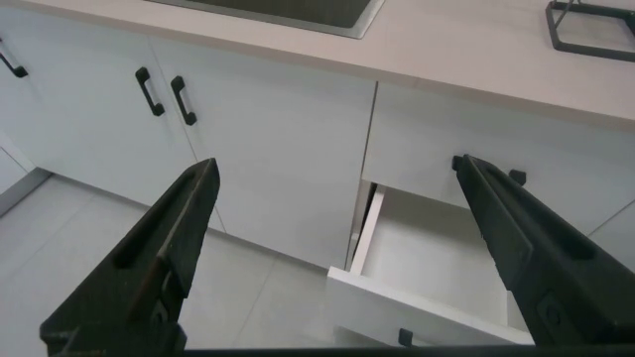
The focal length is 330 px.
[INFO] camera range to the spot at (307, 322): 36 inches
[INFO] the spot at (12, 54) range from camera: 26 inches
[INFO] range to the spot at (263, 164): 25 inches
